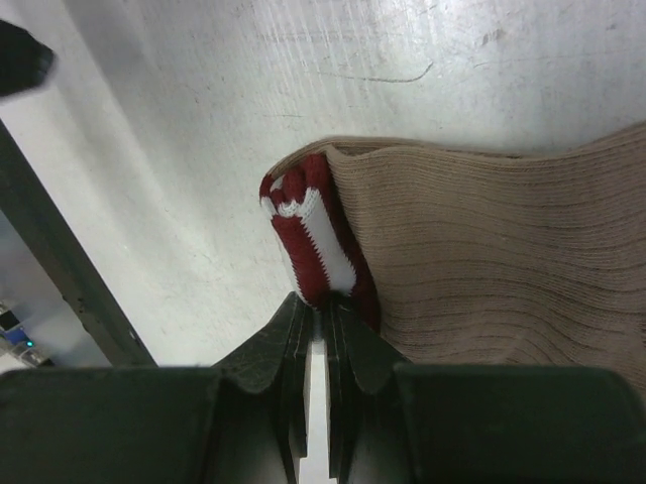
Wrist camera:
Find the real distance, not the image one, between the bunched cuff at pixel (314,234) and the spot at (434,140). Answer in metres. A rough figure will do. 0.04m
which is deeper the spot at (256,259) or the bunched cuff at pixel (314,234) The spot at (256,259)
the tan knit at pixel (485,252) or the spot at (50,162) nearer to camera The tan knit at pixel (485,252)
